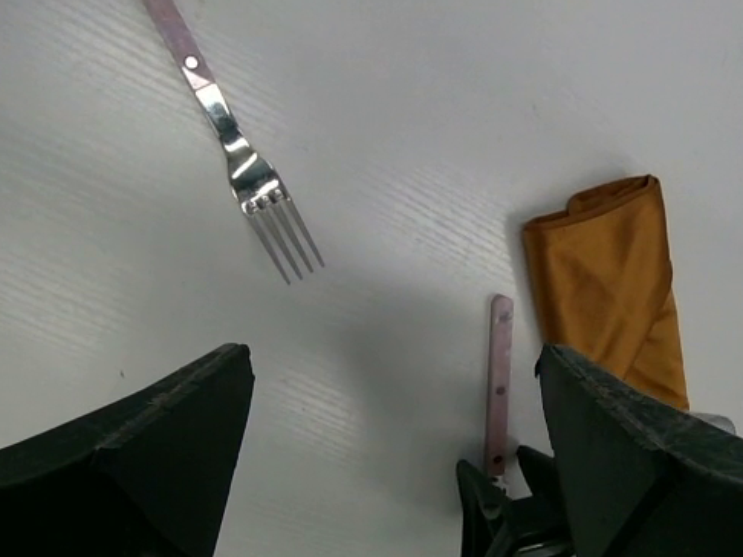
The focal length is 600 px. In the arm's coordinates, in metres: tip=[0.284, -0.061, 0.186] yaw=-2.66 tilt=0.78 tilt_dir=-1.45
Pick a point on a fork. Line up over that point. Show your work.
Fork: at (259, 190)
Spot straight below the gripper: (297, 266)
Error right in the image ≈ -0.018 m
Error up in the image ≈ 0.040 m
Image right, in the arm's axes = (cos(yaw), sin(yaw)) = (cos(-2.66), sin(-2.66)) = (-0.886, -0.463)
Image up, in the arm's axes = (-sin(yaw), cos(yaw)) = (0.463, -0.886)
Move = error right × image right + error up × image up = -0.018 × (-0.886, -0.463) + 0.040 × (0.463, -0.886) = (0.034, -0.027) m
Target = tip + move = (0.284, -0.061) + (0.034, -0.027) = (0.318, -0.088) m
Distance to move = √(0.034² + (-0.027)²) = 0.043 m
Lined up to begin with (within 0.02 m)? 0.043 ≥ 0.02, so no
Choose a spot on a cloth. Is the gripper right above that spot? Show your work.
Cloth: at (600, 265)
Spot straight below the gripper: (297, 266)
Error right in the image ≈ 0.173 m
Error up in the image ≈ -0.007 m
Image right, in the arm's axes = (cos(yaw), sin(yaw)) = (cos(-2.66), sin(-2.66)) = (-0.886, -0.463)
Image up, in the arm's axes = (-sin(yaw), cos(yaw)) = (0.463, -0.886)
Move = error right × image right + error up × image up = 0.173 × (-0.886, -0.463) + (-0.007) × (0.463, -0.886) = (-0.157, -0.074) m
Target = tip + move = (0.284, -0.061) + (-0.157, -0.074) = (0.127, -0.135) m
Distance to move = √((-0.157)² + (-0.074)²) = 0.174 m
Lined up (within 0.02 m)? 0.174 ≥ 0.02, so no
